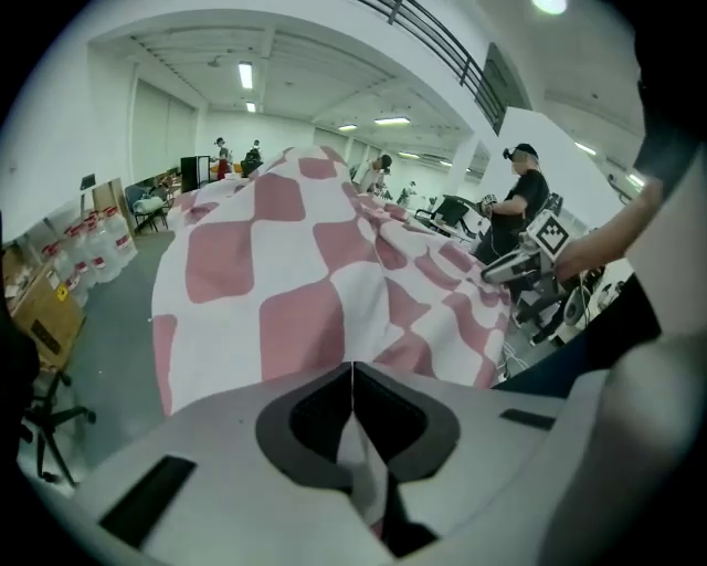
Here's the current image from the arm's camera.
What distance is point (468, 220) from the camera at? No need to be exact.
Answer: 2.2 metres.
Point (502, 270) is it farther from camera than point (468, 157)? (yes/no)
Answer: No.
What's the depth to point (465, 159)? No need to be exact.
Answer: 2.3 metres.
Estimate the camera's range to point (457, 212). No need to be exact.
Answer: 2.1 metres.
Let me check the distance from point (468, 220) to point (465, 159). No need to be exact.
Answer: 1.4 metres.
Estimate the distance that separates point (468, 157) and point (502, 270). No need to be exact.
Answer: 3.6 metres.
